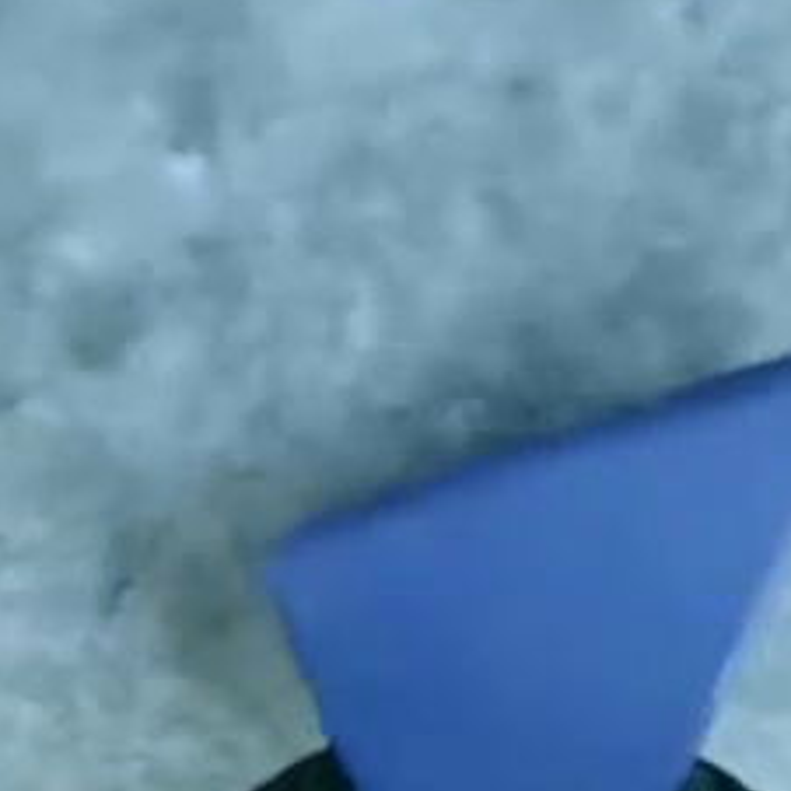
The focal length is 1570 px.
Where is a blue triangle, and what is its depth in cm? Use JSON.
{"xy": [547, 670], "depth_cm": 11.2}
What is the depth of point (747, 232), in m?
0.112
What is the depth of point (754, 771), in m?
0.133
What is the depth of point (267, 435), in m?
0.120
